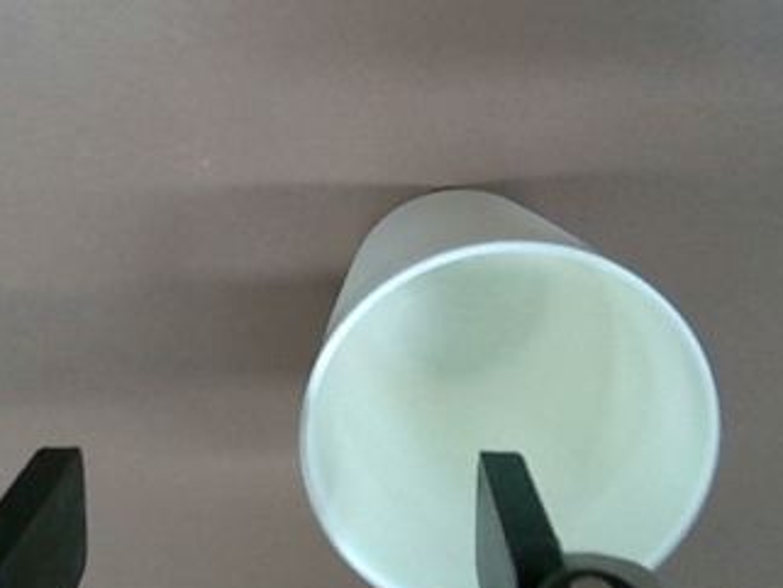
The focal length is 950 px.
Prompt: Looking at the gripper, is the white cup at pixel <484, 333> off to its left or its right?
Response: right

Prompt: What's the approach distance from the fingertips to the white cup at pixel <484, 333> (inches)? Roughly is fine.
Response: 3 in

